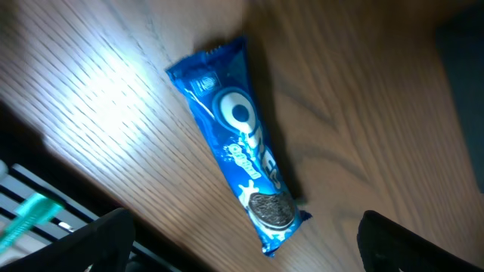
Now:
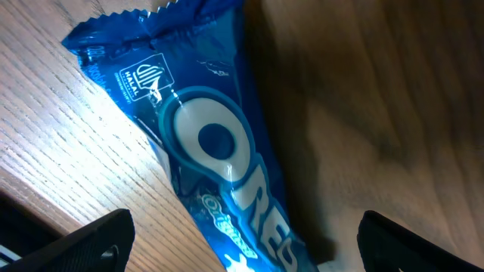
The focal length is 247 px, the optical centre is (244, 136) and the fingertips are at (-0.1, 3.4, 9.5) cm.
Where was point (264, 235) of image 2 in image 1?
[263, 164]
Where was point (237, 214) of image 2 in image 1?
[250, 151]
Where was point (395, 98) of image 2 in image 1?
[324, 89]
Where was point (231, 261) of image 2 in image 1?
[243, 189]
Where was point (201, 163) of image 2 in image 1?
[233, 125]
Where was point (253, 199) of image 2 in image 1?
[257, 143]
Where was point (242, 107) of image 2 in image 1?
[250, 96]
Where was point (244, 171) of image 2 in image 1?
[253, 128]
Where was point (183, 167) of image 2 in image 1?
[222, 129]
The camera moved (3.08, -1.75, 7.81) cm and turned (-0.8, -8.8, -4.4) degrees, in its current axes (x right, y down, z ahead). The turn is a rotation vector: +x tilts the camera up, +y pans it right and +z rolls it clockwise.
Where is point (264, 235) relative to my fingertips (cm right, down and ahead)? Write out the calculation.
In image 1: (263, 164)
Lens distortion: small
Without the rotation = (263, 164) rotated by (0.8, 8.8, 4.4) degrees = (300, 164)
Parallax in y = 164 − 235 = -71 px
Pixels from centre = 164 − 136 = 28 px
Depth = (focal length × move down − pixels from centre × move ahead) ÷ parallax = (247 × (-1.75) − 28 × 7.81) ÷ (-71) = (-432.25 − 218.68) ÷ (-71) = -650.93 ÷ (-71) = 9.2 cm
Right of the camera = (x − centre x) × depth ÷ focal length = (264 − 244) × 9.2 ÷ 247 = 0.7 cm
Down from the camera = (y − centre y) × depth ÷ focal length = (235 − 136) × 9.2 ÷ 247 = 3.7 cm
From the fingertips = (right, down, depth) − fingertips = (0.7, 3.7, 9.2) − (-0.1, 3.4, 9.5) = (0.8, 0.3, -0.3) cm
Between the fingers? yes
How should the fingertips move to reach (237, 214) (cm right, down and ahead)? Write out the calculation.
In image 1: (250, 151)
Lens distortion: small
Without the rotation = (250, 151) rotated by (0.8, 8.8, 4.4) degrees = (287, 150)
Parallax in y = 150 − 214 = -64 px
Pixels from centre = 150 − 136 = 14 px
Depth = (focal length × move down − pixels from centre × move ahead) ÷ parallax = (247 × (-1.75) − 14 × 7.81) ÷ (-64) = (-432.25 − 109.34) ÷ (-64) = -541.59 ÷ (-64) = 8.5 cm
Right of the camera = (x − centre x) × depth ÷ focal length = (237 − 244) × 8.5 ÷ 247 = -0.2 cm
Down from the camera = (y − centre y) × depth ÷ focal length = (214 − 136) × 8.5 ÷ 247 = 2.7 cm
From the fingertips = (right, down, depth) − fingertips = (-0.2, 2.7, 8.5) − (-0.1, 3.4, 9.5) = (-0.1, -0.7, -1.0) cm
Between the fingers? maybe
